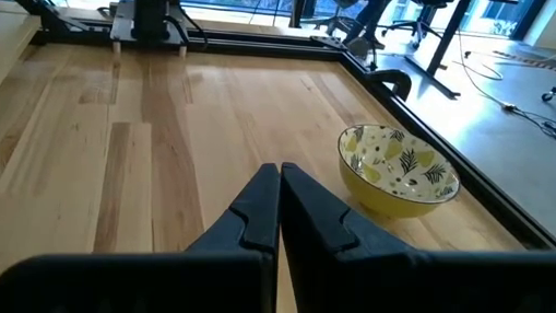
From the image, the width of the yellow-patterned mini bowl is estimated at 0.120 meters.
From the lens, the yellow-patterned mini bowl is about 0.398 meters away.
